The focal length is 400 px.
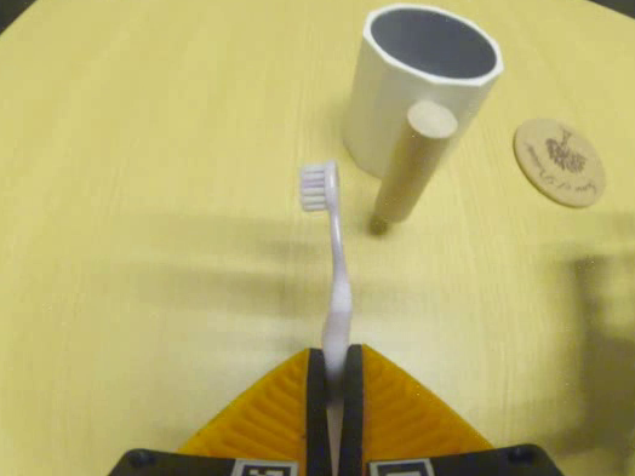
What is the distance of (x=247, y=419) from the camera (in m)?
0.098

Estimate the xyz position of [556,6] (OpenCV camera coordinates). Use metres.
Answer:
(0.386, -0.406, 0.424)

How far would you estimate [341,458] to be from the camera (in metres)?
0.082

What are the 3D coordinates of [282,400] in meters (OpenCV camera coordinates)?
(-0.011, 0.057, 0.111)

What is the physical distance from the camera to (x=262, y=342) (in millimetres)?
211

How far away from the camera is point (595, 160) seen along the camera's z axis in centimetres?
28.6

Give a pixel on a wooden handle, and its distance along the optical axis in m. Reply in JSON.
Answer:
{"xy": [411, 164], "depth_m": 0.173}

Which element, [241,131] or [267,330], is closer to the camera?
[267,330]

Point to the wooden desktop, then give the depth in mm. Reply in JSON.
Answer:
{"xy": [95, 235], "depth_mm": 231}

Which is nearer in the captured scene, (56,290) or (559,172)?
(56,290)

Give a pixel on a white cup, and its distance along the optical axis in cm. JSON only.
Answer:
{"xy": [422, 84], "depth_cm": 17.3}

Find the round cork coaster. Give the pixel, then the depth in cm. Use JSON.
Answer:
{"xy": [559, 164], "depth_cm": 27.9}

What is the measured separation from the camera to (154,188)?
250mm

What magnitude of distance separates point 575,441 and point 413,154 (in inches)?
9.67

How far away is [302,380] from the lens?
124 mm

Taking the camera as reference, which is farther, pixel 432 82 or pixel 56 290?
pixel 56 290

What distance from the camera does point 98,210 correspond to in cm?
24.0

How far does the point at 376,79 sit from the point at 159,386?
0.752 ft

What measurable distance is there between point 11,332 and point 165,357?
11.8 centimetres

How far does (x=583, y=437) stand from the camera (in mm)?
187

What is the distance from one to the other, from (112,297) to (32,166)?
0.154 m

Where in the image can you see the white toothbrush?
[335, 258]
